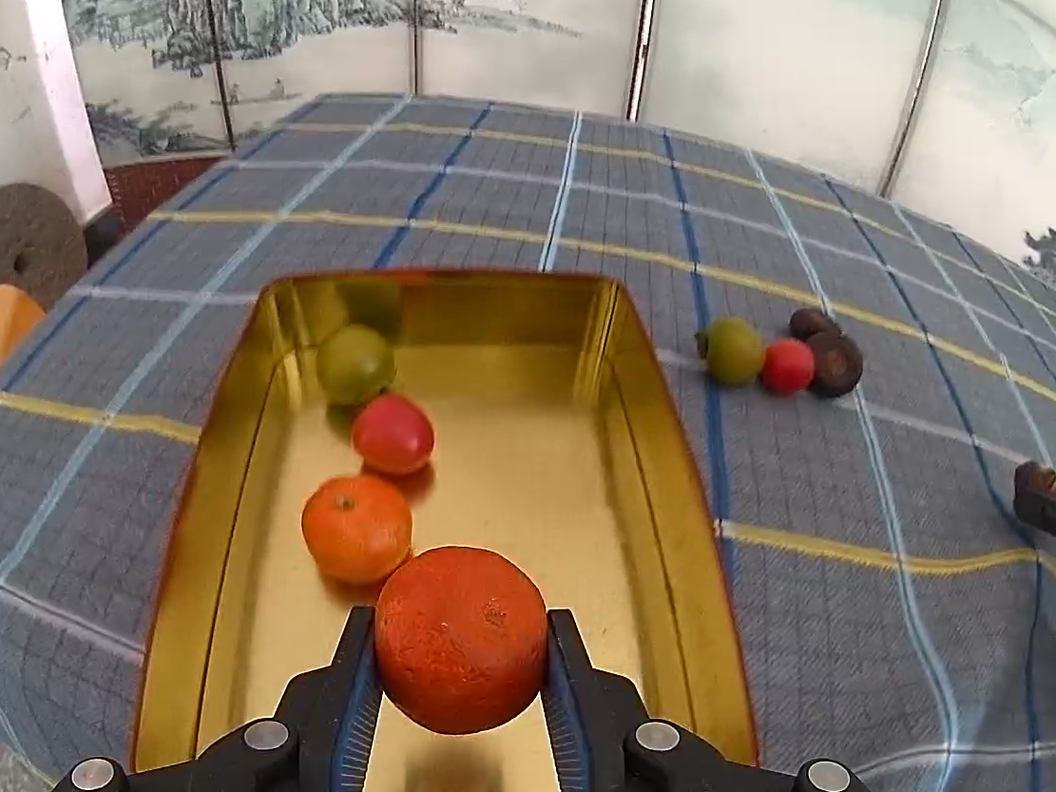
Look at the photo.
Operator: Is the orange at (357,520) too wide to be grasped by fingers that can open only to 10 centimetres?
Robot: No.
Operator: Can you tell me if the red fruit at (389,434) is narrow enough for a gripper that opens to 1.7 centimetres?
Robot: No.
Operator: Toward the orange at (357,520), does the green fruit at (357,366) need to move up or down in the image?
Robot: down
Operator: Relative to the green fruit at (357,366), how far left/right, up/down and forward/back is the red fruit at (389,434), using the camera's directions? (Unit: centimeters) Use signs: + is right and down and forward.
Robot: 1.7, 3.2, -2.1
